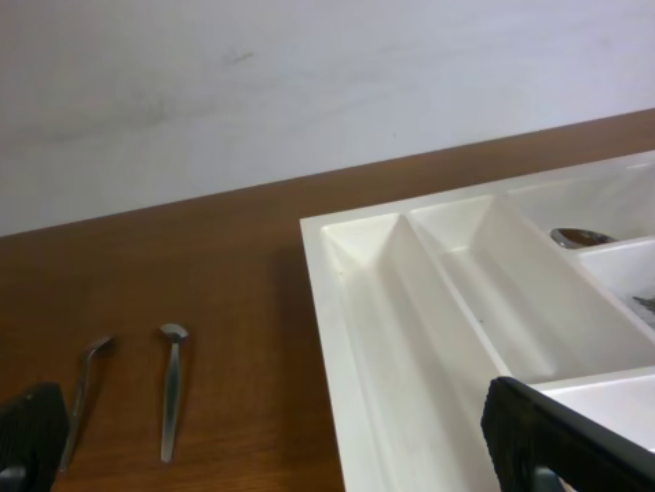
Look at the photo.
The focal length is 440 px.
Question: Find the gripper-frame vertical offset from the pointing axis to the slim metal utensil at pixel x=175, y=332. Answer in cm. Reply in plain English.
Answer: The up/down move of the end effector in its own frame that lines it up with the slim metal utensil at pixel x=175, y=332 is 16.6 centimetres down.

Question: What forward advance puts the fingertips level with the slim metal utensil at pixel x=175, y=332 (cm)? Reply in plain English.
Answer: To be level with the slim metal utensil at pixel x=175, y=332, the gripper must still advance 24.5 centimetres.

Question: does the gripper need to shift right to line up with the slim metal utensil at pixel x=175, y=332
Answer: No

